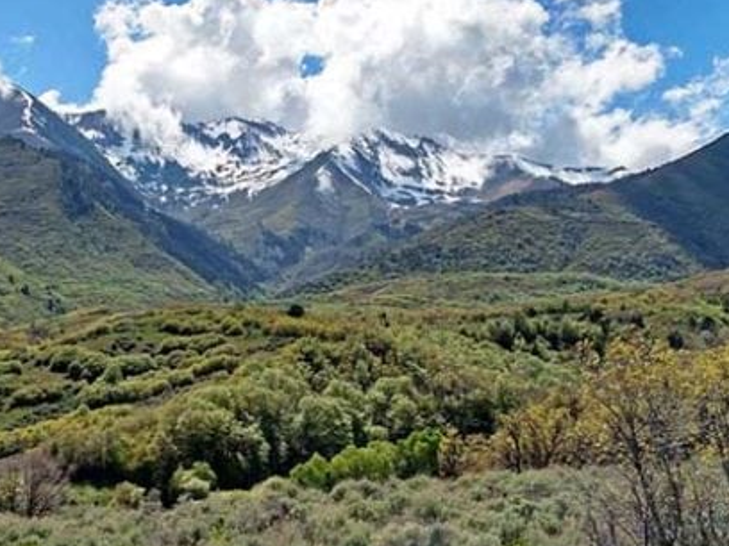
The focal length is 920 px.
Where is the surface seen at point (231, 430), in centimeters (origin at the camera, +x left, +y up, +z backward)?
(922, -1085, -6356)

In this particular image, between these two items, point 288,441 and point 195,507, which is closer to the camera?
point 195,507

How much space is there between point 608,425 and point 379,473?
127 ft

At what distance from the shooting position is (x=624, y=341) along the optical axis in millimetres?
17380

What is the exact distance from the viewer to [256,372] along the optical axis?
79291 millimetres

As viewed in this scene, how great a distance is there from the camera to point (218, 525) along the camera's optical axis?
3462 cm

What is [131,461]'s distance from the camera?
199 feet

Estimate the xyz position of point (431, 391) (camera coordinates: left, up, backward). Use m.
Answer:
(-5.65, -10.15, -80.30)

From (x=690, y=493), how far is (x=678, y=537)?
142 cm

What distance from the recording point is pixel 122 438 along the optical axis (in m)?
62.3

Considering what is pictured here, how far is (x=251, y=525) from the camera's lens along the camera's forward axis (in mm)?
32862

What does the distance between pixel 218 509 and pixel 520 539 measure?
16.7m

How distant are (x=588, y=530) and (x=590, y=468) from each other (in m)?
10.7

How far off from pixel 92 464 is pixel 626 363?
51977mm

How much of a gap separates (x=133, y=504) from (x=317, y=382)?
27720mm

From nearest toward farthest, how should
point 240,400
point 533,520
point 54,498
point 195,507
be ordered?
1. point 533,520
2. point 195,507
3. point 54,498
4. point 240,400

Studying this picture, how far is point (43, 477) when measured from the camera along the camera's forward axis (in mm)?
50114

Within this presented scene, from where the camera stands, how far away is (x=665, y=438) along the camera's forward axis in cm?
1637

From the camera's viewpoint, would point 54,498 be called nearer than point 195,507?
No

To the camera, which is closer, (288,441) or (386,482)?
(386,482)

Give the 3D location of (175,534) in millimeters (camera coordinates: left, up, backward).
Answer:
(6684, -9220, -32677)

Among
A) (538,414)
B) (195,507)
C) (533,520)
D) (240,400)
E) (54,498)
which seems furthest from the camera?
(240,400)

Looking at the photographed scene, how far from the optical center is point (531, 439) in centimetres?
5561
